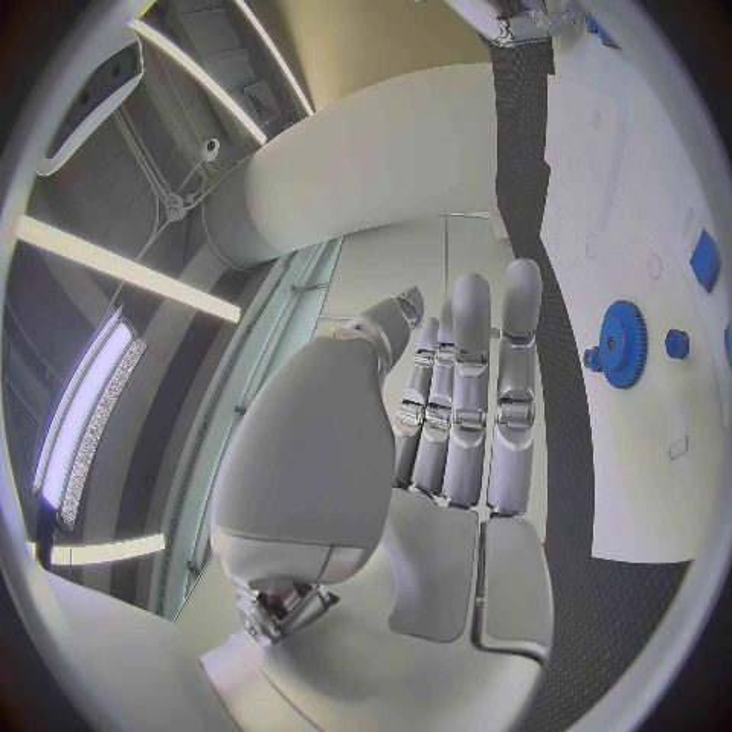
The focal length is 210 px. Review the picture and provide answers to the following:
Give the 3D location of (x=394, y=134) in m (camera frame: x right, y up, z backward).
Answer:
(0.108, 0.814, -0.686)

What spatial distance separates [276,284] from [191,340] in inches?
34.27

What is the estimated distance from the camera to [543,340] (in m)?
0.282

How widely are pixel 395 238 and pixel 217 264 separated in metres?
1.510

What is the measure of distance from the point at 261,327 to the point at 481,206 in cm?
178.7

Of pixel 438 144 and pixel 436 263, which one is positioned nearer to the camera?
pixel 438 144

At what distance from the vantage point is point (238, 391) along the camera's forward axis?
1591 mm

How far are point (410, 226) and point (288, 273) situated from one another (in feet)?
3.874

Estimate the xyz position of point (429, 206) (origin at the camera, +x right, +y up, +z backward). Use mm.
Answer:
(300, 648, -899)

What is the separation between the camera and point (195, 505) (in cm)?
127.1

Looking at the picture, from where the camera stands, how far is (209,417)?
141.7cm

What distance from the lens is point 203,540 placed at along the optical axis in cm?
120.3

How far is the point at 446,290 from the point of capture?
3.875 feet

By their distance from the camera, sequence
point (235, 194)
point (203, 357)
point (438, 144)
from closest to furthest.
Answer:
point (438, 144) < point (235, 194) < point (203, 357)

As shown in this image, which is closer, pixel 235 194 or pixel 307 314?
pixel 235 194

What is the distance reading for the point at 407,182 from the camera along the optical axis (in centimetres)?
83.3

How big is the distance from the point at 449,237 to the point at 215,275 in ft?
6.247

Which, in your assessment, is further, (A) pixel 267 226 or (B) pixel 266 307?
(B) pixel 266 307

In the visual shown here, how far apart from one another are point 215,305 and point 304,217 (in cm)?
70.8

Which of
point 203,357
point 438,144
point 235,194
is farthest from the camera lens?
point 203,357

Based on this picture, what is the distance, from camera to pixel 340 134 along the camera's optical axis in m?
0.740

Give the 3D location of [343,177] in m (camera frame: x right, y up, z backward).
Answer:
(-0.132, 0.780, -0.892)

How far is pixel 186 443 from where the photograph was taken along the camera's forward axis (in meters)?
1.220
